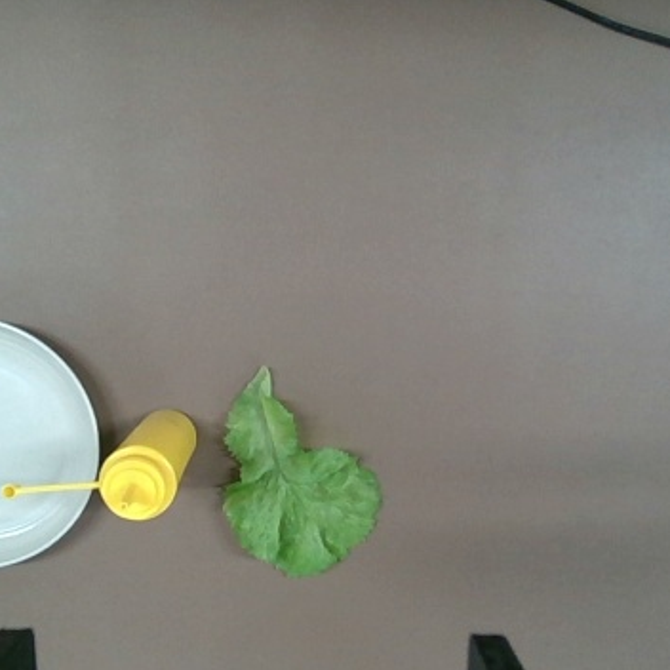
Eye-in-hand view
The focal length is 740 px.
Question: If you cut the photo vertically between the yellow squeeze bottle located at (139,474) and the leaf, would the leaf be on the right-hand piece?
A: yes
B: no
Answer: A: yes

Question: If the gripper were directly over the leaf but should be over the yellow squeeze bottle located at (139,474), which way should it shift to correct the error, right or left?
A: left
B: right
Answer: A: left

